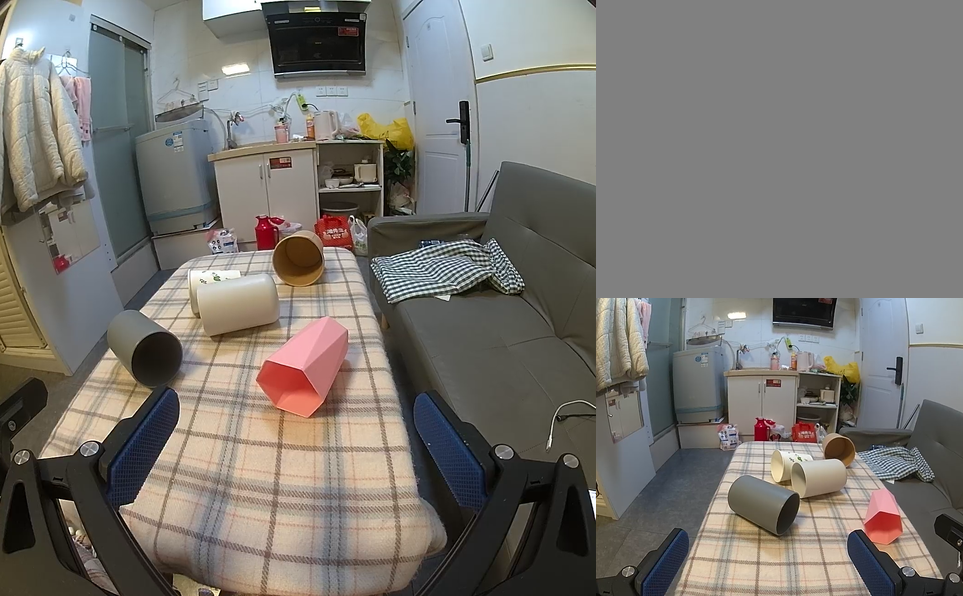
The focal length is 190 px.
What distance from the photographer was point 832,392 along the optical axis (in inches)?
83.51

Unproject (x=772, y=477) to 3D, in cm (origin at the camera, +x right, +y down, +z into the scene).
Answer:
(-1.5, 7.1, 44.9)

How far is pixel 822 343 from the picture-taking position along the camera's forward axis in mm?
2145

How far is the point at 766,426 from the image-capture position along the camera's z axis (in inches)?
68.06

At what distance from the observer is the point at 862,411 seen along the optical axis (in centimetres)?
215.5

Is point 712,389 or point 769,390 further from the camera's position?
point 769,390

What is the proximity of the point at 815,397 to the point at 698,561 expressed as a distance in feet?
7.21

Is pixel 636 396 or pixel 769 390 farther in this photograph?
pixel 769 390

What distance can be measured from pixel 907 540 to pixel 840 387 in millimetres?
2021

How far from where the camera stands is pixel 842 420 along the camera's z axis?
2.34 meters

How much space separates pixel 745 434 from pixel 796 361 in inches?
39.79

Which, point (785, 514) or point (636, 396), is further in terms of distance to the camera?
point (636, 396)

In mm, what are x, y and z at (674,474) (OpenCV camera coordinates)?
(-887, 214, 1449)

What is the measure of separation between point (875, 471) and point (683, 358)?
1.92 meters

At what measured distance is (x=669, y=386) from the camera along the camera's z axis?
1722 mm

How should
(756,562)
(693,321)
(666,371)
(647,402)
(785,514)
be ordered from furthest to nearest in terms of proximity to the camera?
(693,321) > (666,371) > (647,402) > (785,514) > (756,562)

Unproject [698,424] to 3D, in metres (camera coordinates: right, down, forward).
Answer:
(-0.845, -0.262, 1.914)

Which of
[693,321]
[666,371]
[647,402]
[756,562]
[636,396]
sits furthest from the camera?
[693,321]

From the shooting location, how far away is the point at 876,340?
1662 millimetres

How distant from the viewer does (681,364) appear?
5.459ft

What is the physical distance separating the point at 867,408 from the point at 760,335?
1.51 meters

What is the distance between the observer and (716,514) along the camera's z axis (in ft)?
1.03

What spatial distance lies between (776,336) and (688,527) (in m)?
2.21
